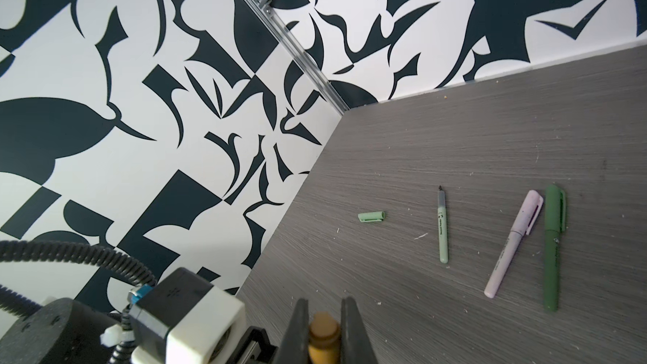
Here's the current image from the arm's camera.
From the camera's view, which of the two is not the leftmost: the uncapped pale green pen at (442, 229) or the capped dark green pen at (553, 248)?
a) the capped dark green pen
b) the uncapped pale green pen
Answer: a)
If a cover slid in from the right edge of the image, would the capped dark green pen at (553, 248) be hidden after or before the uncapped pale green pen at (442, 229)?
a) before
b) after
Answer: a)
